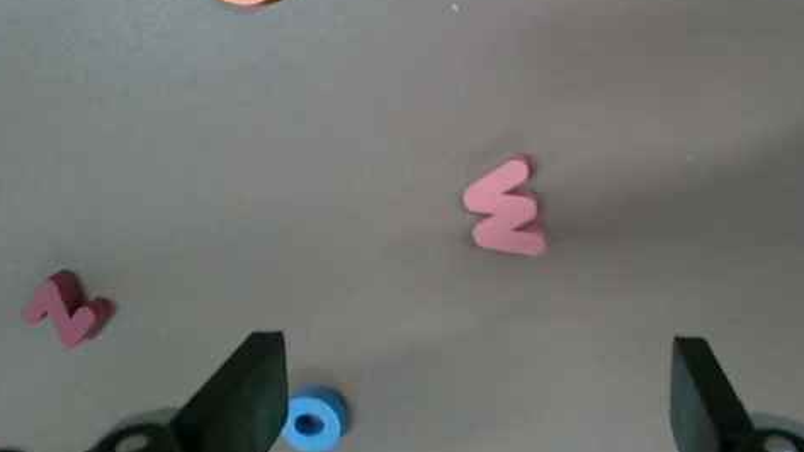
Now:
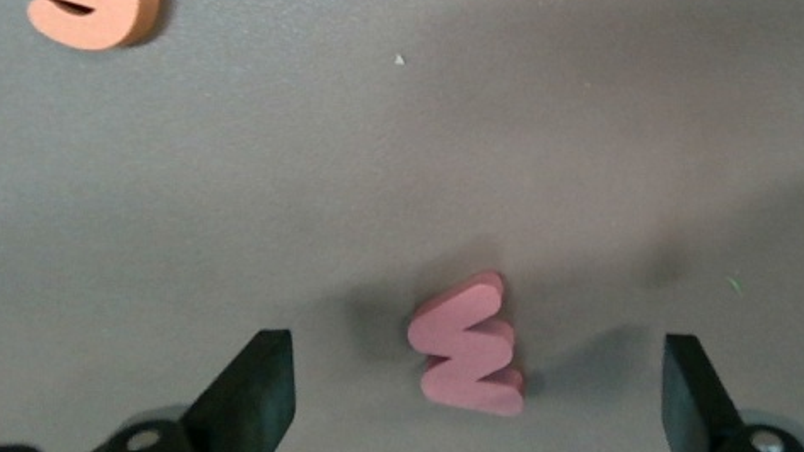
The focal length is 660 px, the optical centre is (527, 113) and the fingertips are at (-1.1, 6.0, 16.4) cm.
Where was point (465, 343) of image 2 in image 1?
[503, 203]
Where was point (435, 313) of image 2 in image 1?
[482, 182]
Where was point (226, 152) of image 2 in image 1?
[334, 76]
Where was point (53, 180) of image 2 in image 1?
[213, 102]
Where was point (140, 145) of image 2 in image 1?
[274, 74]
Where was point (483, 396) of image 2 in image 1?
[516, 242]
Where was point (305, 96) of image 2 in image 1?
[388, 34]
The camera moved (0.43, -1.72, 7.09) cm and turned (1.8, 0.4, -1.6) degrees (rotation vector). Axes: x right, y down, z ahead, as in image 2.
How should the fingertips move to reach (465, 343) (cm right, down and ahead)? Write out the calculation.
Match in image 1: (503, 203)
Lens distortion: small
Corrected for the turn = (503, 203) rotated by (-1.8, -0.4, 1.6) degrees = (495, 223)
Shift in y = 223 - 343 = -120 px
Pixels from centre = 223 - 113 = 110 px
Depth = (focal length · move down - pixels from centre · move ahead) / shift = (660 · (-1.72) - 110 · 7.09) / (-120) = (-1135.2 - 779.9) / (-120) = -1915.1 / (-120) = 16.0 cm
Right of the camera = (x - centre x) · depth / focal length = (465 - 527) · 16.0 / 660 = -1.5 cm
Down from the camera = (y - centre y) · depth / focal length = (343 - 113) · 16.0 / 660 = 5.6 cm
Offset = (right, down, depth) - fingertips = (-1.5, 5.6, 16.0) - (-1.1, 6.0, 16.4) = (-0.4, -0.4, -0.4) cm
If I closed now, would that point be between the fingertips? yes
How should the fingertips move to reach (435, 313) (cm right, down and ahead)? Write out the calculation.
Match in image 1: (482, 182)
Lens distortion: small
Corrected for the turn = (482, 182) rotated by (-1.8, -0.4, 1.6) degrees = (475, 202)
Shift in y = 202 - 313 = -111 px
Pixels from centre = 202 - 113 = 89 px
Depth = (focal length · move down - pixels from centre · move ahead) / shift = (660 · (-1.72) - 89 · 7.09) / (-111) = (-1135.2 - 631.01) / (-111) = -1766.21 / (-111) = 15.9 cm
Right of the camera = (x - centre x) · depth / focal length = (435 - 527) · 15.9 / 660 = -2.2 cm
Down from the camera = (y - centre y) · depth / focal length = (313 - 113) · 15.9 / 660 = 4.8 cm
Offset = (right, down, depth) - fingertips = (-2.2, 4.8, 15.9) - (-1.1, 6.0, 16.4) = (-1.1, -1.2, -0.5) cm
If I closed now, would that point be between the fingertips? maybe
